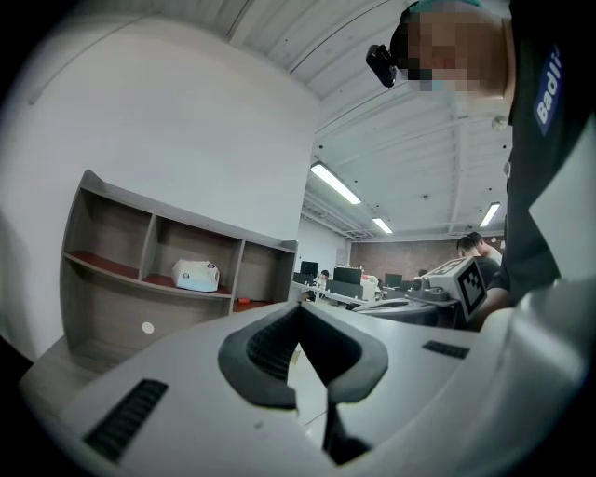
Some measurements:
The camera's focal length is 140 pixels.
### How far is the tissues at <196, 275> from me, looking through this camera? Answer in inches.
roughly 15.3 inches

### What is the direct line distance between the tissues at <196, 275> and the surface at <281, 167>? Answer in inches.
roughly 27.8 inches

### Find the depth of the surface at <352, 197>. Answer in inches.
roughly 92.3 inches

